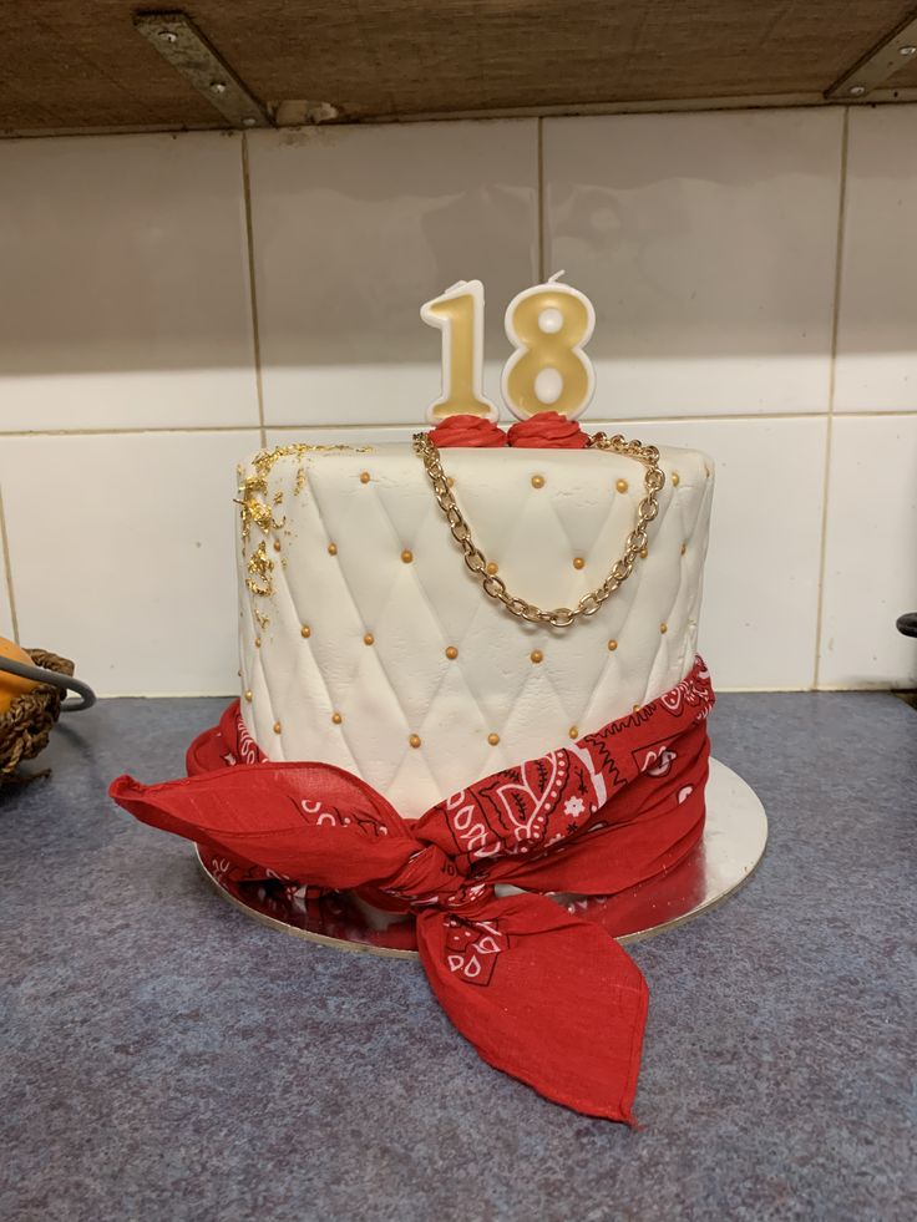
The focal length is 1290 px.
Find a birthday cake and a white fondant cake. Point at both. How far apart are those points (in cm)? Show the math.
Birthday cake: at (471, 700), depth ≈ 52.6 cm
White fondant cake: at (430, 624), depth ≈ 52.0 cm
Gap in the image plane ≈ 3.5 cm
Depth gap = 52.6 − 52.0 = 0.6 cm
Straight-line distance = √(gap in the image plane² + depth gap²) = √(3.5² + 0.6²) = 3.6 cm
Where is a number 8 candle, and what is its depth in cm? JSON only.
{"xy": [548, 351], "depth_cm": 58.6}
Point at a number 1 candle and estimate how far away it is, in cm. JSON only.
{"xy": [460, 351], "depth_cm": 58.5}
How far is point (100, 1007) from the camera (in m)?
0.490
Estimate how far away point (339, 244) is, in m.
0.755
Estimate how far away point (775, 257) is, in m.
0.751
